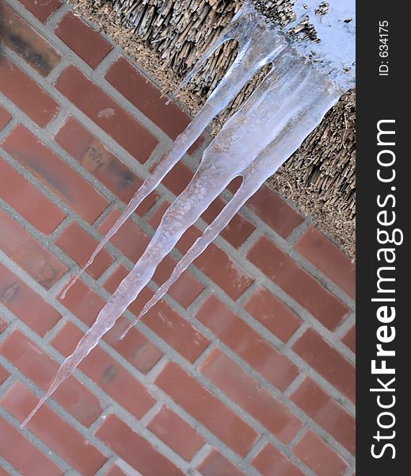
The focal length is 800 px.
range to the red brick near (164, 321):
1.44 m
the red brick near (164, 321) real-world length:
0.22 m
